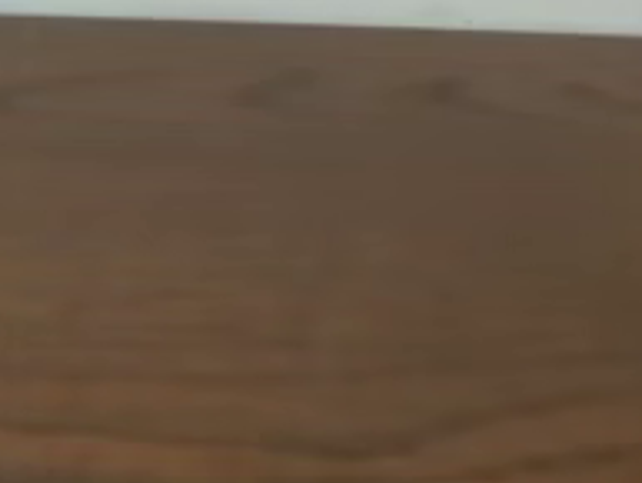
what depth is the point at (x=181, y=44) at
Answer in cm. 57.7 centimetres.
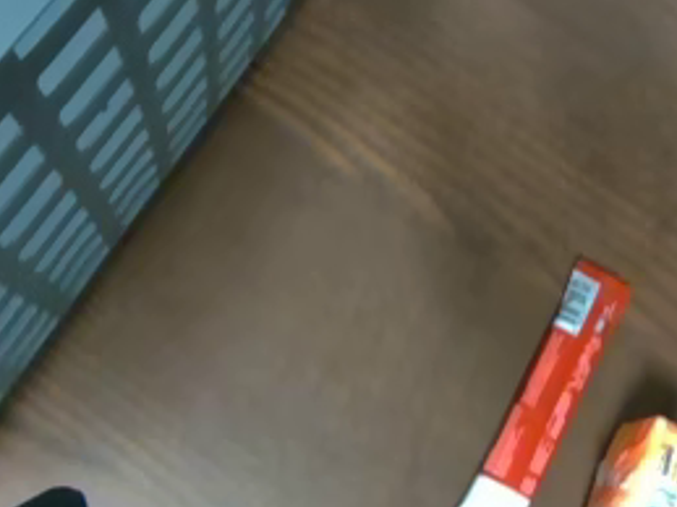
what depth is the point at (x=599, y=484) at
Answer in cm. 40.4 centimetres.
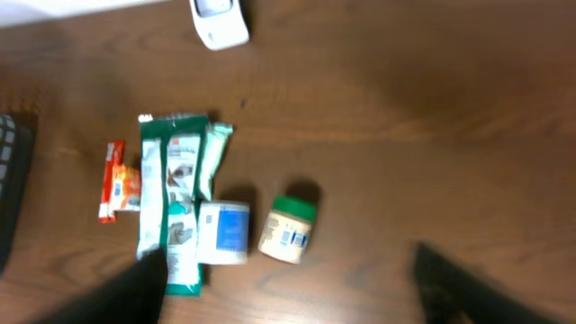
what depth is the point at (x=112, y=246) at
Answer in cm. 52.3 centimetres.
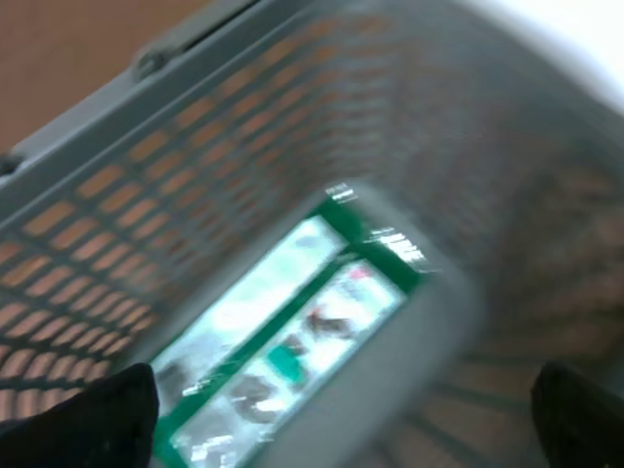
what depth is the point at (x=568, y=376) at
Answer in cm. 7.9 centimetres.
